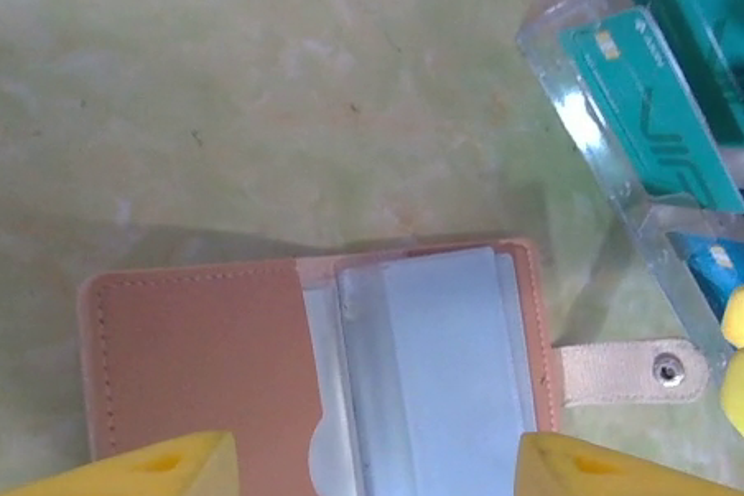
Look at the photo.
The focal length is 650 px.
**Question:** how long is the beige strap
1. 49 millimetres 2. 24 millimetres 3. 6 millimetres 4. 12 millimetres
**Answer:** 1. 49 millimetres

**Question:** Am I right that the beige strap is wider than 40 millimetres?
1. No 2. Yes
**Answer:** 1. No

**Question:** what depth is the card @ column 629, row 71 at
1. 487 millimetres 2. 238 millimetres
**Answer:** 2. 238 millimetres

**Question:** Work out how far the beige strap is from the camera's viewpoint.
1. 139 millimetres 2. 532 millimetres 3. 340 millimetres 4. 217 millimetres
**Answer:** 4. 217 millimetres

